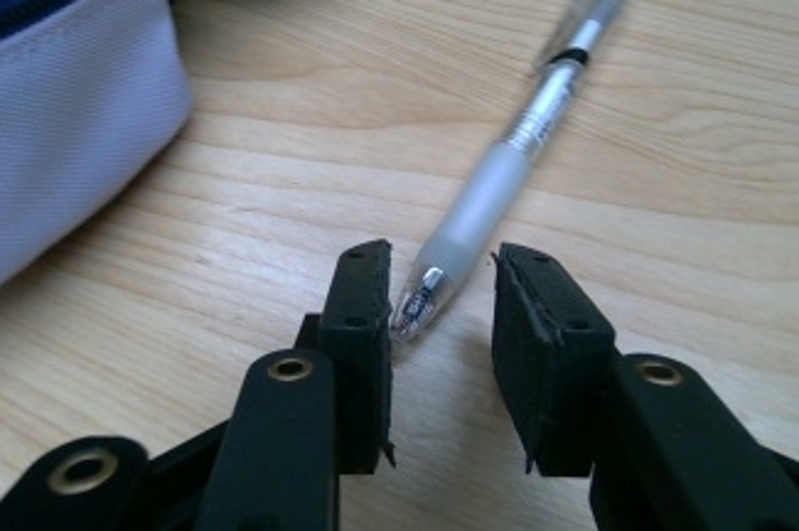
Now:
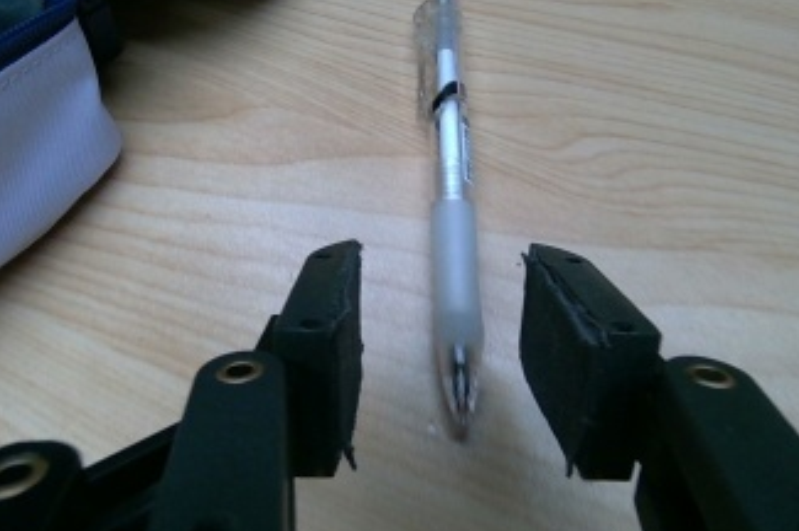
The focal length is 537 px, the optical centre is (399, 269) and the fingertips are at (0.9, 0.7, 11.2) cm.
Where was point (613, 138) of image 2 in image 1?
[716, 112]
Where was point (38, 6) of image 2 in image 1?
out of view
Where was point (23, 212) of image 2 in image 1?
[89, 175]
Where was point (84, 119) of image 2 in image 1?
[162, 66]
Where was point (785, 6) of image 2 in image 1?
out of view
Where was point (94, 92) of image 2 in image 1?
[170, 37]
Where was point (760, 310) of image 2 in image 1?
out of view
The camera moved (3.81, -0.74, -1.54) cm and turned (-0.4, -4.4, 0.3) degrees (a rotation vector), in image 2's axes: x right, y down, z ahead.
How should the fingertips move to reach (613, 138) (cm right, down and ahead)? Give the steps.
Same point in image 1: (716, 112)
Lens distortion: small
Without the rotation = (716, 112) rotated by (0.4, 4.4, -0.3) degrees = (774, 98)
Shift in x = 774 - 613 = 161 px
Pixels from centre = 774 - 399 = 375 px
Depth = (focal length * move right - pixels from centre * move ahead) / shift = (537 * 3.81 - 375 * (-1.54)) / 161 = (2045.97 - (-577.5)) / 161 = 2623.47 / 161 = 16.3 cm
Right of the camera = (x - centre x) * depth / focal length = (613 - 399) * 16.3 / 537 = 6.5 cm
Down from the camera = (y - centre y) * depth / focal length = (138 - 269) * 16.3 / 537 = -4.0 cm
From the fingertips = (right, down, depth) - fingertips = (6.5, -4.0, 16.3) - (0.9, 0.7, 11.2) = (5.6, -4.7, 5.1) cm
Is that point where the fingertips would close? no
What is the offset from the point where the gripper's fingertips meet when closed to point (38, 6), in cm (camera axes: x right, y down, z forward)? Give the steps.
Same point in image 1: out of view, so can't triangulate
Depth ~ 15.1 cm
Right of the camera ~ -10.3 cm
Down from the camera ~ -7.5 cm
From the fingertips = (right, down, depth) - fingertips = (-10.3, -7.5, 15.1) - (0.9, 0.7, 11.2) = (-11.2, -8.2, 3.9) cm
Is that point where the fingertips would close? no
